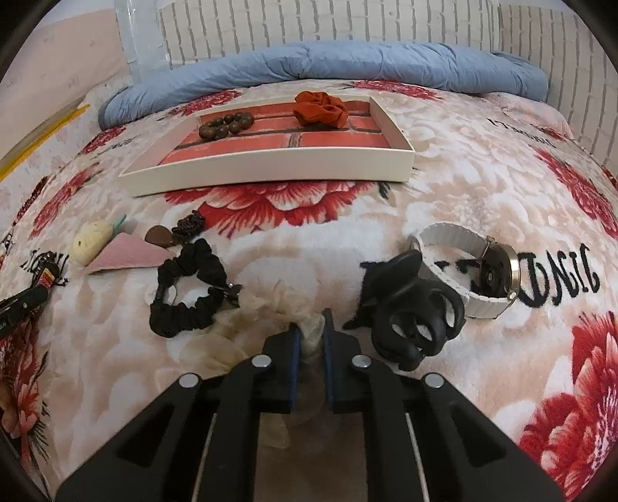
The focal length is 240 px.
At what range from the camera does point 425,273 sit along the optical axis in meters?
0.12

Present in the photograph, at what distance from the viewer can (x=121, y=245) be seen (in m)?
0.16

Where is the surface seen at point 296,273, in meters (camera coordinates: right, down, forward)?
(-0.009, 0.013, 0.150)

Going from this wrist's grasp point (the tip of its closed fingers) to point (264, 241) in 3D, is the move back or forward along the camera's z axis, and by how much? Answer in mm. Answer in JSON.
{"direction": "forward", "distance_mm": 42}

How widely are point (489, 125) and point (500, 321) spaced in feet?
1.59

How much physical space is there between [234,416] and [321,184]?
20.0cm

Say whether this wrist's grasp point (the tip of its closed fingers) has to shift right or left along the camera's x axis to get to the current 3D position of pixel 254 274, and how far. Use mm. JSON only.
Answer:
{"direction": "left", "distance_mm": 37}

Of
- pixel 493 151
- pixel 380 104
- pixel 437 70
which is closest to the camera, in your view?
pixel 493 151

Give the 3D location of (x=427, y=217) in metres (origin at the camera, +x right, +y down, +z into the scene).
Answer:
(0.098, -0.029, 0.180)

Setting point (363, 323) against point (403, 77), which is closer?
point (363, 323)

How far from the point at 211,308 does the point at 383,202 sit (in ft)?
0.52

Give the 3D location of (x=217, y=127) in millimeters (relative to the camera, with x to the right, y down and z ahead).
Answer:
(-140, -192, 306)

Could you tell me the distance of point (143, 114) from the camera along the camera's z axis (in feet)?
2.29

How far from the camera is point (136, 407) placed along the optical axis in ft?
0.28

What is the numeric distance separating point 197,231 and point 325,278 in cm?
10.9

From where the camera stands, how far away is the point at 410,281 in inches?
4.28

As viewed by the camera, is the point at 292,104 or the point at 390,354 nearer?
the point at 390,354

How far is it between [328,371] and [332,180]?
18.3 cm

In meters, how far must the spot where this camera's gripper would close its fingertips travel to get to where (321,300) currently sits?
0.01

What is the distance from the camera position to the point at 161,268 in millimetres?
145

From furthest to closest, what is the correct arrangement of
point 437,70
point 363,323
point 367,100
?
point 437,70 > point 367,100 > point 363,323

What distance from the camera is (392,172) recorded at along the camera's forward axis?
0.20 metres

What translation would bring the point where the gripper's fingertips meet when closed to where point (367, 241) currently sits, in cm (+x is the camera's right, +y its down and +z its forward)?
(4.0, -4.5, 3.6)

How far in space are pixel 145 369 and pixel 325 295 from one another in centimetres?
12.1

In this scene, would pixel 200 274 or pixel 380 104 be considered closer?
pixel 200 274

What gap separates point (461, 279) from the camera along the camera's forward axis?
0.14m

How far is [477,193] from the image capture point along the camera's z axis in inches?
7.52
